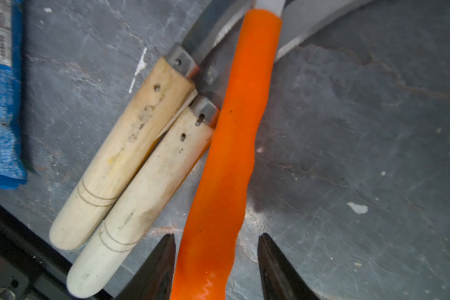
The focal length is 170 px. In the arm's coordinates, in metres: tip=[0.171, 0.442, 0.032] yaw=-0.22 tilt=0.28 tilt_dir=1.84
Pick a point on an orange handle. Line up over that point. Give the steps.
Orange handle: at (246, 89)
Going straight down, the gripper lands at: (222, 219)
Offset right in the image ≈ 0.012 m
Offset up in the image ≈ 0.075 m
Image right, in the arm's axes = (cos(yaw), sin(yaw)) = (cos(-0.22), sin(-0.22)) = (0.976, -0.218)
Image up, in the arm's axes = (-sin(yaw), cos(yaw)) = (0.218, 0.976)
Move = offset right * image right + offset up * image up = 0.012 * (0.976, -0.218) + 0.075 * (0.218, 0.976) = (0.028, 0.071) m
Goal = tip + move = (0.171, 0.442) + (0.028, 0.071) = (0.199, 0.513) m
Length of the move = sqrt(0.028^2 + 0.071^2) = 0.076 m
Lined up before the move (within 0.02 m)? 0.076 >= 0.02, so no
